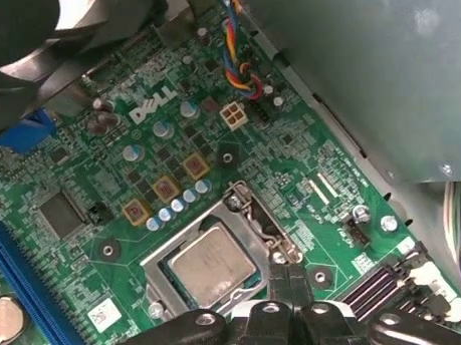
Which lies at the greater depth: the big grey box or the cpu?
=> the cpu
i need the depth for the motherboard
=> 20.0 centimeters
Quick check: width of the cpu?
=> 3.2 centimeters
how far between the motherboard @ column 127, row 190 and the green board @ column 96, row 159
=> 2.2 centimeters
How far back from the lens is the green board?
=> 20.2 centimeters
